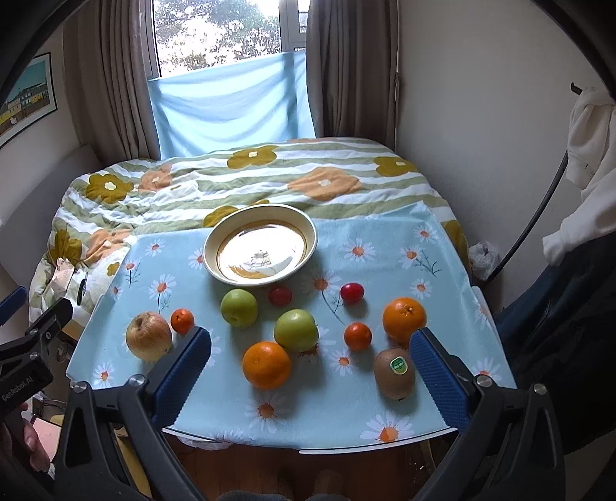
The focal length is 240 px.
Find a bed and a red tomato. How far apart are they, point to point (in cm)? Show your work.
Bed: at (239, 181), depth ≈ 96.8 cm
Red tomato: at (280, 296), depth ≈ 32.9 cm
Difference across the image ≈ 48.4 cm
Depth difference = 96.8 - 32.9 = 63.9 cm
Total distance = √(difference across the image² + depth difference²) = √(48.4² + 63.9²) = 80.2 cm
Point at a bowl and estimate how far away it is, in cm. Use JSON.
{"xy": [210, 247], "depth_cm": 39.9}
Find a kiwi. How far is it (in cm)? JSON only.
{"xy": [395, 373], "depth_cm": 23.2}
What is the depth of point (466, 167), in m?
0.786
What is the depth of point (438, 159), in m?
0.972
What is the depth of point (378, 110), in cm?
126.0
